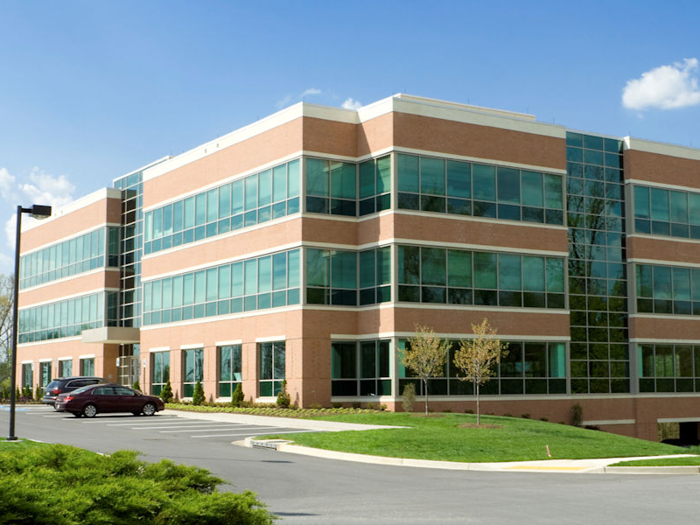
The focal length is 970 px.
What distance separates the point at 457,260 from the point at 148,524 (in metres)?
30.9

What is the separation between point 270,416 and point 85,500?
91.7 ft

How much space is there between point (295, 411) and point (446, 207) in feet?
33.4

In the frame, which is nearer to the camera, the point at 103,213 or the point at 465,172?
the point at 465,172

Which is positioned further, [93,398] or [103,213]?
[103,213]

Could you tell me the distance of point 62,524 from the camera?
8.68 metres

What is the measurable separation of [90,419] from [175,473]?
27415 mm

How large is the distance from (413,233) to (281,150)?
674 cm

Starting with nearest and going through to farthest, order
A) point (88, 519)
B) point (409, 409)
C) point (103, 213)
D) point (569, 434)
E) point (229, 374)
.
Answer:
point (88, 519)
point (569, 434)
point (409, 409)
point (229, 374)
point (103, 213)

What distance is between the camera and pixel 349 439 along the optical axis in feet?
84.5

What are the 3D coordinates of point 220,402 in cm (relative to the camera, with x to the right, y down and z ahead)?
(-571, 620, 4374)

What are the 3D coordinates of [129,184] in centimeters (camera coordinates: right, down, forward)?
(-1325, -471, 5961)

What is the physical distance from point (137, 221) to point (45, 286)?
510 inches

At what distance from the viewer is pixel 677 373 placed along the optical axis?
4652 cm

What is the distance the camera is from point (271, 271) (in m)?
41.0

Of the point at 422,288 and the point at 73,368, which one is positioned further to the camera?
the point at 73,368

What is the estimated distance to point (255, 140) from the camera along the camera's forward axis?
140ft

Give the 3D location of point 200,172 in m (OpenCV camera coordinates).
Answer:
(-7.08, -4.27, 47.00)

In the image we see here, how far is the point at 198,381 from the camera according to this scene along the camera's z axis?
1807 inches

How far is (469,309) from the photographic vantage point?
39.3 meters

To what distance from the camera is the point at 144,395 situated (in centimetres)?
3949

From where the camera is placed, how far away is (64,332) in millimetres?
63355

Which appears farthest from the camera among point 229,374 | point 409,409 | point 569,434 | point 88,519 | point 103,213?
point 103,213
